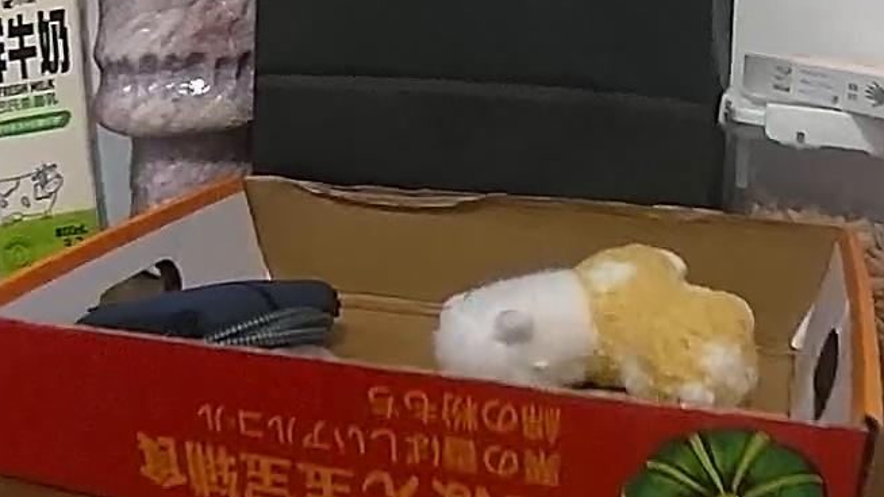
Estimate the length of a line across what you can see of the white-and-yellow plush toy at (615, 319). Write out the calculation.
Real span: about 13.0 cm
Endpoints: (450, 298), (755, 338)
Span in the image = sqrt((755 - 450)^2 + (338 - 298)^2) = 308 px
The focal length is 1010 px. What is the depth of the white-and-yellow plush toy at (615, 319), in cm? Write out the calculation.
Distance = focal length * real span / span in the image = 1010 * 13.0 / 308 = 42.6 cm
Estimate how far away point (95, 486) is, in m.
0.345
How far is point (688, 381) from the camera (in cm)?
39.1
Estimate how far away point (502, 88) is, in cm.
48.7
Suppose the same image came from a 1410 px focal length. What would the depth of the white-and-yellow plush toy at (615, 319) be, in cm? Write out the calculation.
Distance = focal length * real span / span in the image = 1410 * 13.0 / 308 = 59.5 cm
